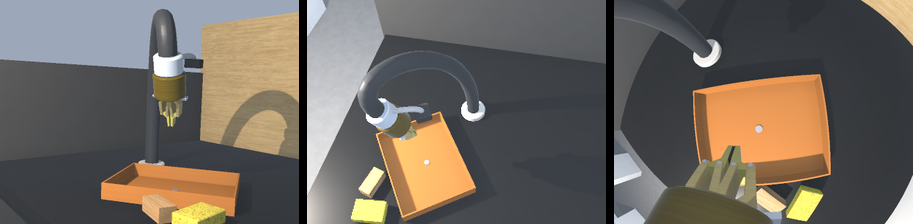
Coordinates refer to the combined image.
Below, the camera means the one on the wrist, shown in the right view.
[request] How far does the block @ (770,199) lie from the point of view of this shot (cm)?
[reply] about 27.9 cm
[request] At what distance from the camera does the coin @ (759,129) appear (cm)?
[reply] about 32.3 cm
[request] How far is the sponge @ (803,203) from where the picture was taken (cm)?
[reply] about 27.2 cm
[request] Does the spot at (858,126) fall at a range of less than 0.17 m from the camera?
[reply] no
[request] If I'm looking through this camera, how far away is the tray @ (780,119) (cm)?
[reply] about 32.4 cm
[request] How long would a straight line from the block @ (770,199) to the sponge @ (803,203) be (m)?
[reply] about 0.088 m
